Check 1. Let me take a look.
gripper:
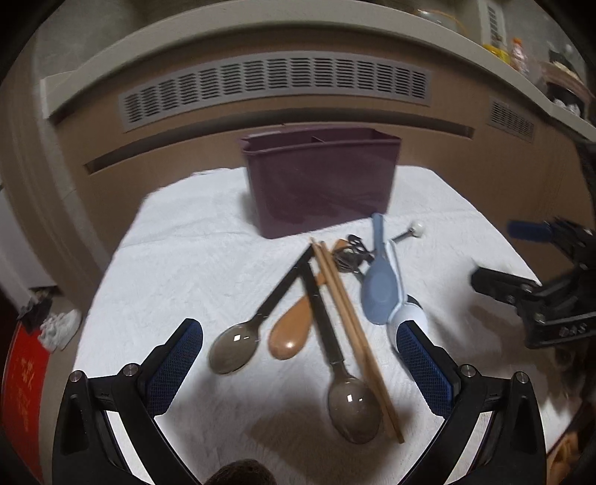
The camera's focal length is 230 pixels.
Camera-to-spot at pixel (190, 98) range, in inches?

11.3 inches.

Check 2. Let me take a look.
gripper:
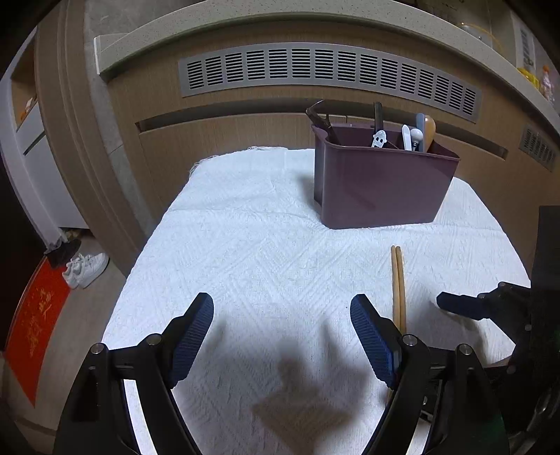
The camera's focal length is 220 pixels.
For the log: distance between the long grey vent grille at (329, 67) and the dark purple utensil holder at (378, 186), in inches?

9.0 inches.

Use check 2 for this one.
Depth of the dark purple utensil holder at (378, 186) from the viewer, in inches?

8.3 inches.

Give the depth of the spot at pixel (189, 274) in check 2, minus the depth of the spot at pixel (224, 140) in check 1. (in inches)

-5.6 inches.

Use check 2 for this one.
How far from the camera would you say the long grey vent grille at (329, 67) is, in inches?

10.4 inches.

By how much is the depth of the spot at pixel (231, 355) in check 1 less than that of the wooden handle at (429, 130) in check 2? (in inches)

2.7 inches.

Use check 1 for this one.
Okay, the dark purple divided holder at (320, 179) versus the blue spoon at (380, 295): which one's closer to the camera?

The blue spoon.

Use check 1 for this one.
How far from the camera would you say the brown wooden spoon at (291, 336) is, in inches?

6.8 inches.

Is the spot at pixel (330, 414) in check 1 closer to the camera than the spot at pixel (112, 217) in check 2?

Yes.

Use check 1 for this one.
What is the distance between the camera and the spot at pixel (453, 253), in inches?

9.3 inches.

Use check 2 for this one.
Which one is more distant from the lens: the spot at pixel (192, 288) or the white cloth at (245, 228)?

The white cloth at (245, 228).

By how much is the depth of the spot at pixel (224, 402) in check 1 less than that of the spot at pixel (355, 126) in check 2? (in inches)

4.1 inches.

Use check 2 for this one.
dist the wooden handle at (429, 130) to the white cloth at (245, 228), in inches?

11.6 inches.

